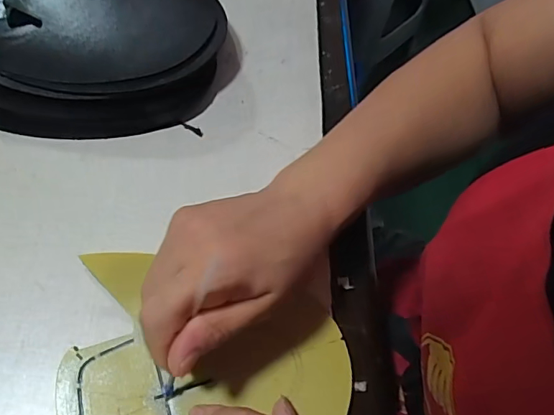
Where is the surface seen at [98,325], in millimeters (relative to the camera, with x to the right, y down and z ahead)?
(-117, 78, 288)

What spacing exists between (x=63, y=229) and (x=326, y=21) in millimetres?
305

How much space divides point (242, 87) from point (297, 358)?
0.750 ft

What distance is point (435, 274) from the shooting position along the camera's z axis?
0.25 m

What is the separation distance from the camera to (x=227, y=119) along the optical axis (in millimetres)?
387

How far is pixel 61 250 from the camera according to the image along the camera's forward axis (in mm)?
309

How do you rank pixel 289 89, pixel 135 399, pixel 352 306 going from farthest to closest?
pixel 289 89 > pixel 352 306 > pixel 135 399

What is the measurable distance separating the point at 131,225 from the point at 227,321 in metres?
0.14

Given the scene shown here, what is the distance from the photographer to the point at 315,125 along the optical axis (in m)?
0.40

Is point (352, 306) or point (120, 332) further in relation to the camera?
point (352, 306)

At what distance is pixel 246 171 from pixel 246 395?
0.17 metres

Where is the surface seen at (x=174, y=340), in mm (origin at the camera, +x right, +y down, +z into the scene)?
(-49, 64, 215)

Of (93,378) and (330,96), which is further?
(330,96)

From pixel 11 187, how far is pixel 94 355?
0.15 m

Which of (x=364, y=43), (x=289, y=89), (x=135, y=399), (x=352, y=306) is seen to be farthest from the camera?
(x=364, y=43)

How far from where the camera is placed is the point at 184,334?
8.52 inches

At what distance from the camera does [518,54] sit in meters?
0.31

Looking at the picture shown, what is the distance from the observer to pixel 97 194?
33.8 cm

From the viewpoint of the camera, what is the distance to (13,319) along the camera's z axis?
0.28m

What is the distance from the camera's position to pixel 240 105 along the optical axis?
395mm

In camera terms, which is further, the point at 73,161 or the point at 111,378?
the point at 73,161

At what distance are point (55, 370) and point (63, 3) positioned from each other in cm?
28.9

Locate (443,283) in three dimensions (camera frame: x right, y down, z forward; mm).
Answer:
(79, 38, 240)
